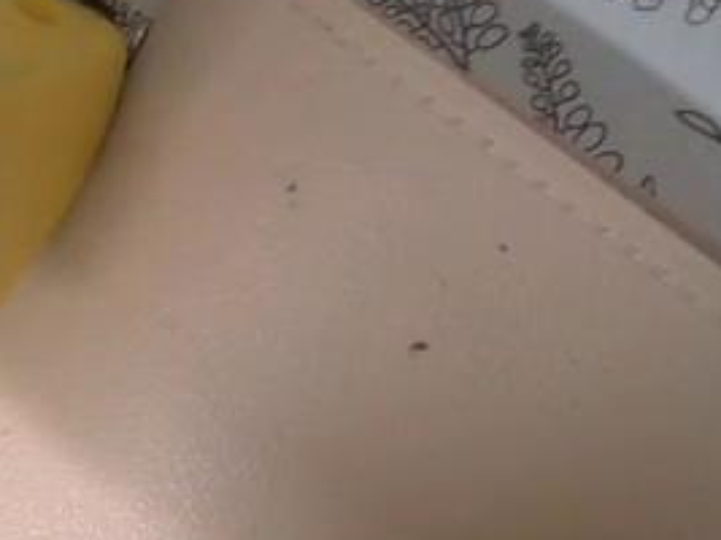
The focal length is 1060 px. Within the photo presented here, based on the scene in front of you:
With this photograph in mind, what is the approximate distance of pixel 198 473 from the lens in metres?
0.100

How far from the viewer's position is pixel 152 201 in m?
0.100

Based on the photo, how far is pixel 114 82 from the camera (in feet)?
0.323

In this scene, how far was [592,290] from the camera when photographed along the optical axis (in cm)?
9.3

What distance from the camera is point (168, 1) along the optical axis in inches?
4.06

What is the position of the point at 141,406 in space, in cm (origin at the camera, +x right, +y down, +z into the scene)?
(-2.1, 1.3, 10.1)

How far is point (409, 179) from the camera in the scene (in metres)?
0.095

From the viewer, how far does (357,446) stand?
97 mm

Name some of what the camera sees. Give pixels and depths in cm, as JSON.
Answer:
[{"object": "card holder", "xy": [376, 379], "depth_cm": 9.6}]

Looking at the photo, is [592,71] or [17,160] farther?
[592,71]

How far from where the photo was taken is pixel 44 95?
78 millimetres

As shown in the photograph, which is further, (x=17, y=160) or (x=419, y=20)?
(x=419, y=20)

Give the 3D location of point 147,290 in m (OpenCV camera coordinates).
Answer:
(-0.021, 0.002, 0.101)

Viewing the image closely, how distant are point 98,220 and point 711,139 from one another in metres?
0.059

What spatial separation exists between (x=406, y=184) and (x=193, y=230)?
0.81 inches

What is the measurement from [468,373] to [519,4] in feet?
0.122
